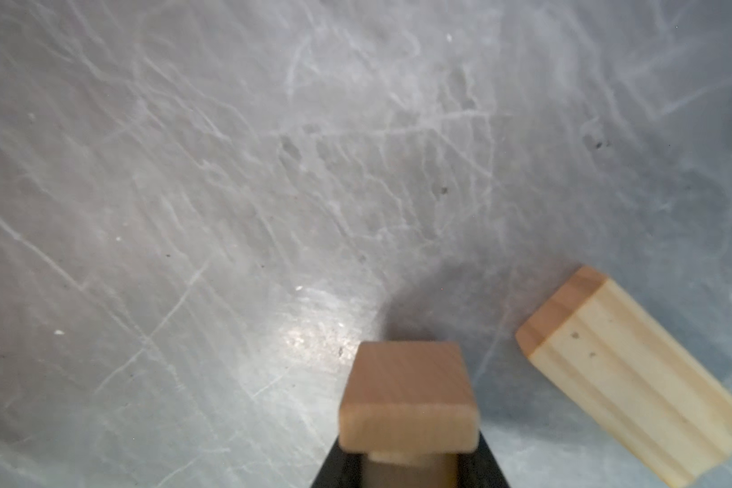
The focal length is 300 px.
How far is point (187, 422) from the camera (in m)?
0.12
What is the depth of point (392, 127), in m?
0.09
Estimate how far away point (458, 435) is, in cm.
6.4
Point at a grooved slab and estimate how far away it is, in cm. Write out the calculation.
Pixel: (591, 339)
Edges: (599, 423), (677, 343)
Apparent size = sqrt((677 - 599)**2 + (423 - 343)**2) = 112 px
Physical size ~ 2.8 cm
Depth = focal length * physical size / apparent size = 300 * 2.8 / 112 = 7.5 cm
